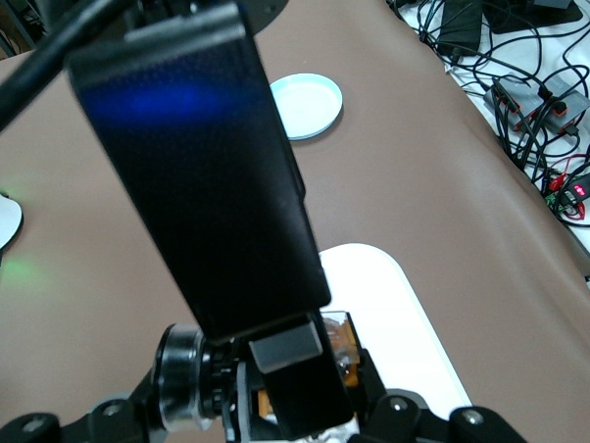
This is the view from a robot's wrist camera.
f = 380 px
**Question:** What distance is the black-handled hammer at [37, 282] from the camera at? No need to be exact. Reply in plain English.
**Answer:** There isn't a black-handled hammer in this view.

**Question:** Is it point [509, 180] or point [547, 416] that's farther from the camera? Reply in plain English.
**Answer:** Out of point [509, 180] and point [547, 416], the one further from the camera is point [509, 180].

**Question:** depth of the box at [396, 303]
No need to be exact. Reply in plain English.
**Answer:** Relative to the camera, the box at [396, 303] sits at a depth of 42 cm.

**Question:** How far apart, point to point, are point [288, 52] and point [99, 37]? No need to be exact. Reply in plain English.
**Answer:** The real-world distance between point [288, 52] and point [99, 37] is approximately 91 cm.

